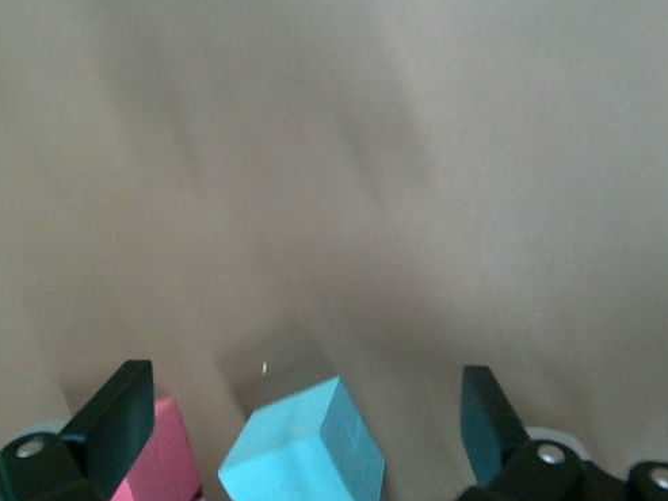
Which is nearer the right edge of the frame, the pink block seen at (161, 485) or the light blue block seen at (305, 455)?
the light blue block
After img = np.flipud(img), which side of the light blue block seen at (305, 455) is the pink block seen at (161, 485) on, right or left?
left
